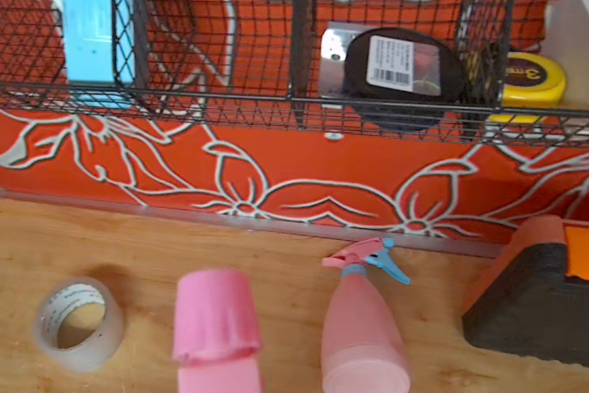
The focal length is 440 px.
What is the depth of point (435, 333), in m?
0.498
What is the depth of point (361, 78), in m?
0.292
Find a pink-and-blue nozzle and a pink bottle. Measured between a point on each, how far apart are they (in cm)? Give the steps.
Pink-and-blue nozzle: pixel (367, 254), depth ~ 54.2 cm
Pink bottle: pixel (363, 343), depth ~ 41.0 cm
Gap in the image plane ~ 8.5 cm
Depth gap = 54.2 - 41.0 = 13.2 cm
Distance = sqrt(gap in the image plane**2 + depth gap**2) = sqrt(8.5**2 + 13.2**2) = 15.7 cm
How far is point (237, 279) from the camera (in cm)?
8.4
